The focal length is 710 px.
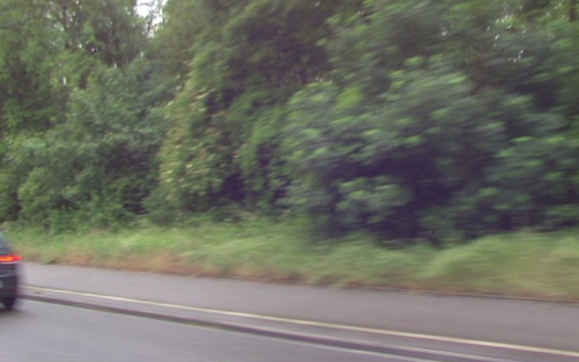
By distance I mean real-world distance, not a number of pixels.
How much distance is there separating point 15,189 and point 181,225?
10773 mm

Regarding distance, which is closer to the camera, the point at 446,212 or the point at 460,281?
the point at 460,281

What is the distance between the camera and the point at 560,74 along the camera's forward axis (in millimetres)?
13062

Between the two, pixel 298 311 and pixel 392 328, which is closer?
pixel 392 328

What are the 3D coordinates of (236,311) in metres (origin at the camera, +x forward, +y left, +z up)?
(10.82, 0.79, -1.95)

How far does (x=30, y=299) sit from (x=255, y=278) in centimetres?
427

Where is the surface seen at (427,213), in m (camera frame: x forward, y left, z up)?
(13.52, -2.66, -0.60)

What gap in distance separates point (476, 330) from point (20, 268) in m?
6.91

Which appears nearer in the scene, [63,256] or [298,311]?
[298,311]

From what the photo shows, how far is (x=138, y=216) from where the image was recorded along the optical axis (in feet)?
81.1

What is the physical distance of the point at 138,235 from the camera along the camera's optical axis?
19.9m

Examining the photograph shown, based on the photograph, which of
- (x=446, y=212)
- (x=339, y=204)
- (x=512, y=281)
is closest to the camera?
(x=512, y=281)

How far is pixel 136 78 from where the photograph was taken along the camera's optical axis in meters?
27.6

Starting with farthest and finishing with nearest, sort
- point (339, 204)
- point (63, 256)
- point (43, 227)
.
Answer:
point (43, 227) → point (63, 256) → point (339, 204)

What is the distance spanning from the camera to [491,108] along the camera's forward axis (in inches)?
533

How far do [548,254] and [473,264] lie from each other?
1.11 metres

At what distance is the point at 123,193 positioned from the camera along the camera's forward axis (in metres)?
23.7

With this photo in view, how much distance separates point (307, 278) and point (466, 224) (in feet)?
9.70

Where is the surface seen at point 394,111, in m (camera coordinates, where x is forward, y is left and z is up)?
(14.15, -2.12, 1.34)

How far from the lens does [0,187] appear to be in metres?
29.3

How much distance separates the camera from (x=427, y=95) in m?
11.7

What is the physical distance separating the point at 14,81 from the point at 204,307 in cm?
2903

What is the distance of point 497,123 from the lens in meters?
13.1
